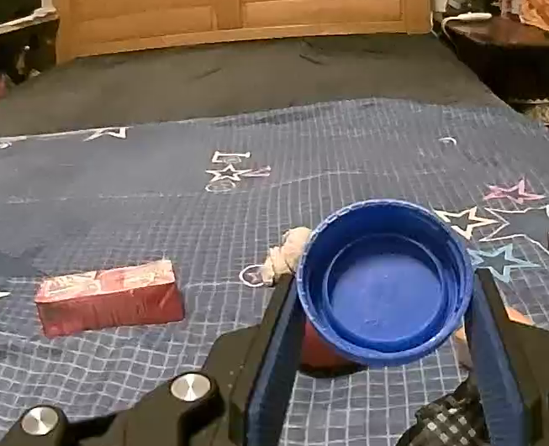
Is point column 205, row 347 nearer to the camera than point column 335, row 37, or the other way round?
Point column 205, row 347
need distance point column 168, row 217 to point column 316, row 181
0.20 m
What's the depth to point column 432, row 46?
1.53 m
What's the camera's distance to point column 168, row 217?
0.64 m
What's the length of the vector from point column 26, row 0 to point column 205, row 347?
1.95 m
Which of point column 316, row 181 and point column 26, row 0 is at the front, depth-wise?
Point column 316, row 181
